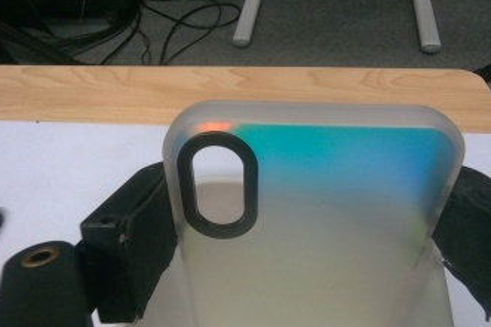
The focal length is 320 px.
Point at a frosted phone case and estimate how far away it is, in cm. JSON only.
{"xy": [318, 210], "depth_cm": 8.1}
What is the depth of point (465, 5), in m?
1.390
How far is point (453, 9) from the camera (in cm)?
137.8
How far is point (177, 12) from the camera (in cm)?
147.6
